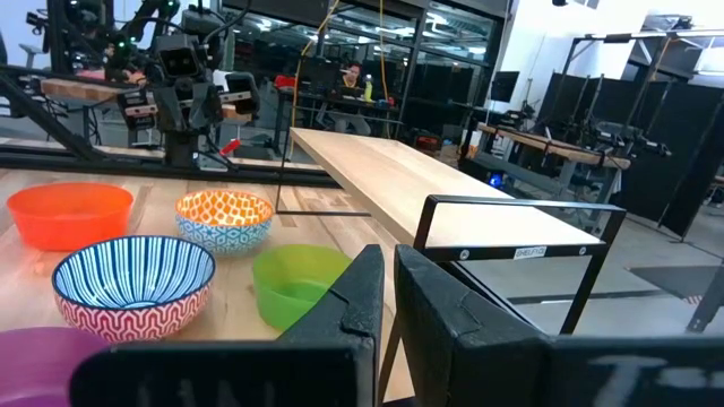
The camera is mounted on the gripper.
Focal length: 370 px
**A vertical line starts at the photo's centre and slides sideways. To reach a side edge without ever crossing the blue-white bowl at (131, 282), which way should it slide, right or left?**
right

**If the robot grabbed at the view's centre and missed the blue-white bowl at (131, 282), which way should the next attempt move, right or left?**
left

